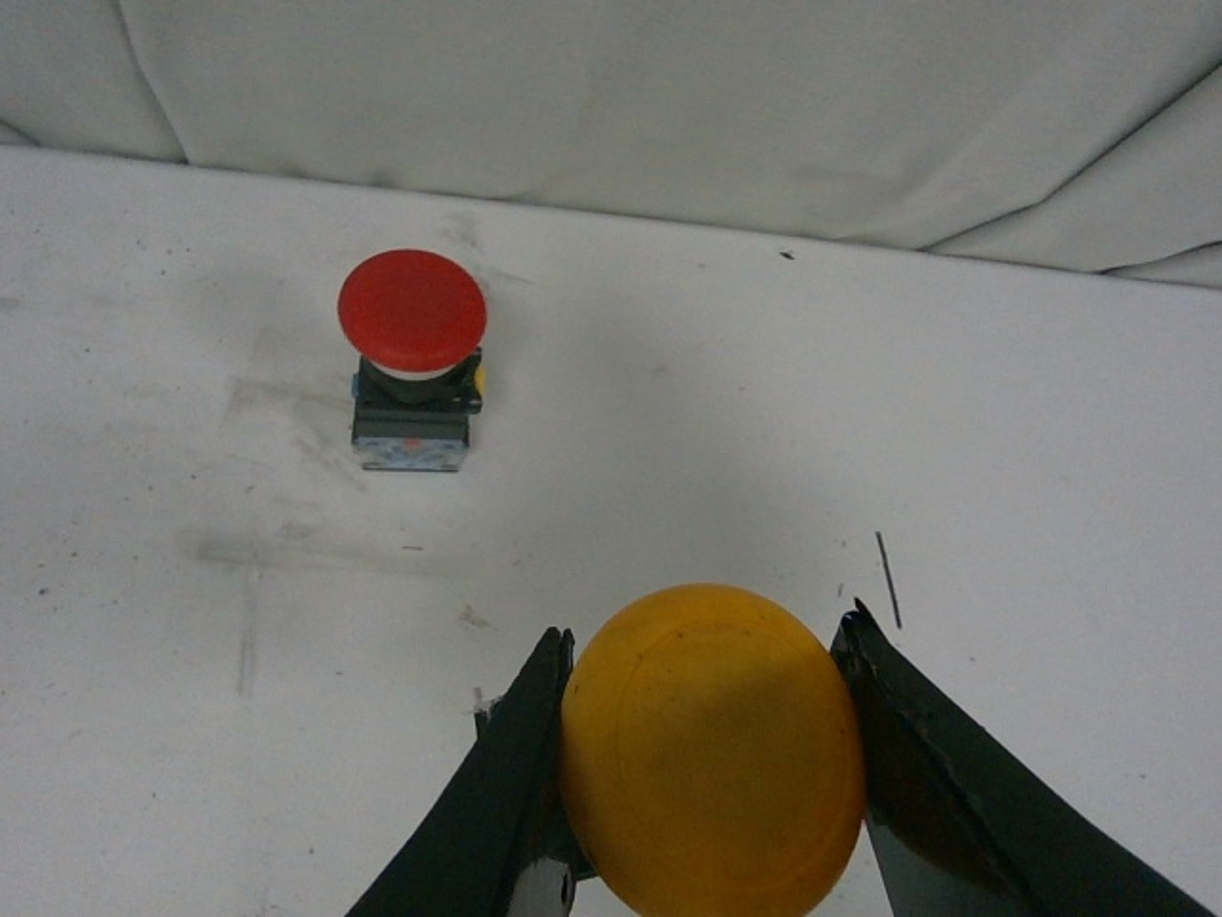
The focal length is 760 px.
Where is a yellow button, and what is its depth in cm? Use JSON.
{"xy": [715, 778], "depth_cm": 7.8}
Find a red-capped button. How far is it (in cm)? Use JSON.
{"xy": [413, 314], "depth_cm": 19.9}
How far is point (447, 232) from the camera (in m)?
0.30
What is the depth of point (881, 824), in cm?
8.7
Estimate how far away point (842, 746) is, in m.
0.08
